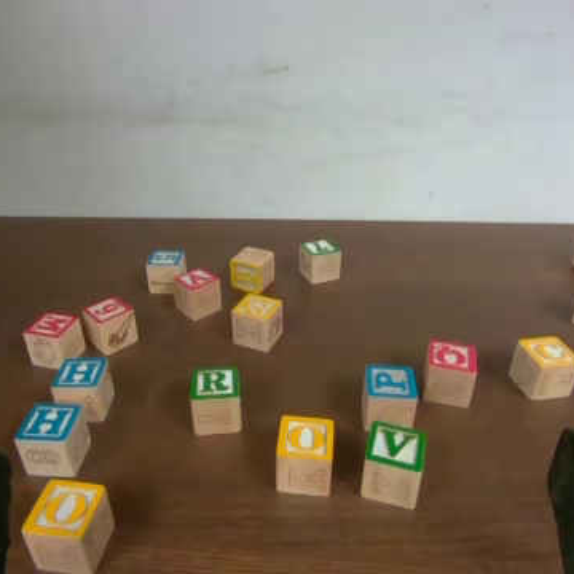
Operator: Is it a move to the right to line the TCP up with the cube at (x=69, y=523)?
Robot: No.
Operator: What advance is still needed to bring the fingertips level with the cube at (x=69, y=523) (inches)? Tell me briefly.
Robot: About 4 in.
Operator: wrist cam: the cube at (x=69, y=523) above or below the jaws' center line, how far
(Unit: inches) Tell me briefly.
Robot: 5 in down.
